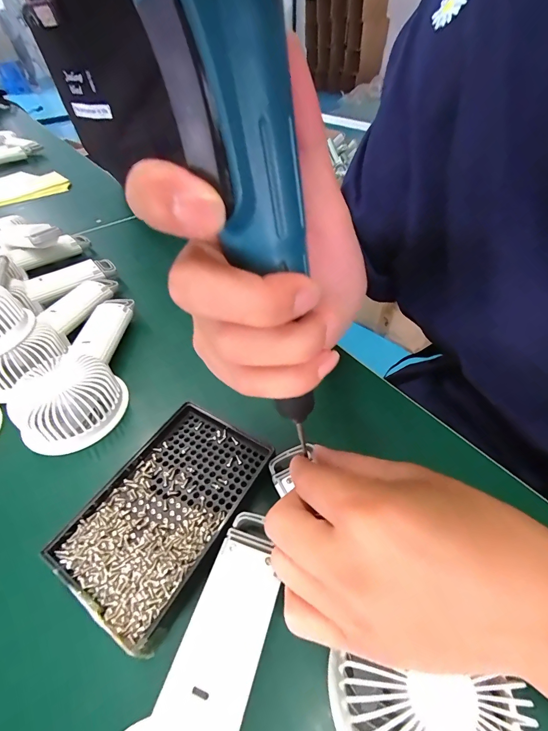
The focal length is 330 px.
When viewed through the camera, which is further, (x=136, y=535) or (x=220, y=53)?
(x=136, y=535)

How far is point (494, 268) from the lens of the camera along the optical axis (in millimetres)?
239

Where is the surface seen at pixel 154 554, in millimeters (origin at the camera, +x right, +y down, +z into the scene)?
(-74, 118, 204)

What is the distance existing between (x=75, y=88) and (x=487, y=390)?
626mm

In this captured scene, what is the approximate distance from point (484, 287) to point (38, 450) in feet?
1.23

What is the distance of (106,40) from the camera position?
1.411 ft

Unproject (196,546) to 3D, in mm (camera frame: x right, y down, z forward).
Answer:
(-49, 114, 207)

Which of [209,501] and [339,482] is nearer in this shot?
[339,482]

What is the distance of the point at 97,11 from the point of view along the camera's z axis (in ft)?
1.30

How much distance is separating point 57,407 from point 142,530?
12.9 centimetres

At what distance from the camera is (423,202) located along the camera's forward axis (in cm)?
26.3

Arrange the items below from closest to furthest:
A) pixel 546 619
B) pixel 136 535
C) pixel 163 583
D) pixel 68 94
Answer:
pixel 546 619 < pixel 163 583 < pixel 136 535 < pixel 68 94

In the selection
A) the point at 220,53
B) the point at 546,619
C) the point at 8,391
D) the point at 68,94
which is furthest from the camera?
the point at 68,94

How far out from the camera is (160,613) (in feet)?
0.59

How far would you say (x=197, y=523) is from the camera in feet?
0.71

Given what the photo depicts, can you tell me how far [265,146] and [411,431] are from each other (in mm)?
260

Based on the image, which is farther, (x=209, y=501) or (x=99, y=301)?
(x=99, y=301)

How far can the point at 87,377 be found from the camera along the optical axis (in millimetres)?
290

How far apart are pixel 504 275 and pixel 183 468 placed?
27.1 cm

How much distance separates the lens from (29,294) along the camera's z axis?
38.9 centimetres

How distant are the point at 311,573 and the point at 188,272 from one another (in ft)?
0.44

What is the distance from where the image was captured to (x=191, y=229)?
3.95 inches

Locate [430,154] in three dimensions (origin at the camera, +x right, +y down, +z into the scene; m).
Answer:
(0.116, -0.155, 0.244)
